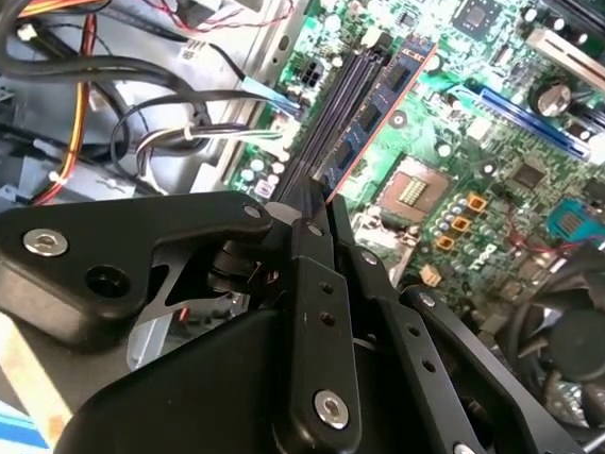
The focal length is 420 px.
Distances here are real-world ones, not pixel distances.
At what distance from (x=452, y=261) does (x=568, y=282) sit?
0.081m

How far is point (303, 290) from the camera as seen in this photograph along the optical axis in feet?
0.284

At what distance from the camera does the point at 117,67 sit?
0.207 meters

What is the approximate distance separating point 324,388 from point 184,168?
0.253 m

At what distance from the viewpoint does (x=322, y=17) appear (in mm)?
237

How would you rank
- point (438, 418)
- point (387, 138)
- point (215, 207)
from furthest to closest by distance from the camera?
point (387, 138) > point (215, 207) > point (438, 418)

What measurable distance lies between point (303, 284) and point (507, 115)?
0.231 m

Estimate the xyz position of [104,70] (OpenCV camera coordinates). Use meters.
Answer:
(-0.097, -0.076, 0.201)

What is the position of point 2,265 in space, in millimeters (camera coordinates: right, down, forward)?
(-45, 6, 62)

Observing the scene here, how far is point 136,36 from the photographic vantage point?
0.813 feet

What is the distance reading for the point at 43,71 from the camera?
17.7 cm

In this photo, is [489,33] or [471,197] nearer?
[489,33]

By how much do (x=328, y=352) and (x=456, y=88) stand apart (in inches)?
9.12

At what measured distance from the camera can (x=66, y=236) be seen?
7.2 centimetres

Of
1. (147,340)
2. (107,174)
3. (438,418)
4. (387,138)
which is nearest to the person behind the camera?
(438,418)

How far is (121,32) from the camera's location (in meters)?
0.245

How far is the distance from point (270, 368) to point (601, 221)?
0.303 metres

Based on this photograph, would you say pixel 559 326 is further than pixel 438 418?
Yes

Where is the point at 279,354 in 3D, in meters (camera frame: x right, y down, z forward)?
(-0.004, 0.023, 0.076)

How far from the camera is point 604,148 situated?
0.286 m

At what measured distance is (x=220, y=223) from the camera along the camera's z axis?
0.098m

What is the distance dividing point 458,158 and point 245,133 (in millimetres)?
151

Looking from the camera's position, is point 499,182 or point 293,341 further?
point 499,182
